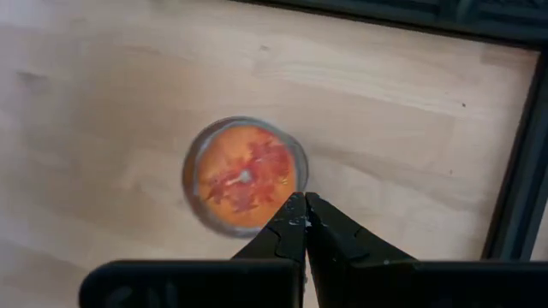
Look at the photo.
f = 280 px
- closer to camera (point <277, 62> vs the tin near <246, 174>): The tin near <246, 174>
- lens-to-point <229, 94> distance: 26 cm
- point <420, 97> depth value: 23 cm
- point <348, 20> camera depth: 24 cm
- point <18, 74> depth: 31 cm
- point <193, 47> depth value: 27 cm
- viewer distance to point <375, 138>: 24 cm
